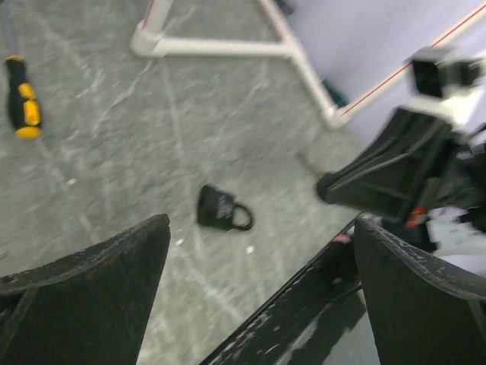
After giving the photo a quarter turn to the right, is the gripper below or above the black-and-yellow handle?
Answer:
Below
Scanning this image left to right, as in English, would you reach the black-and-yellow handle after or before the centre?
Answer:
Before
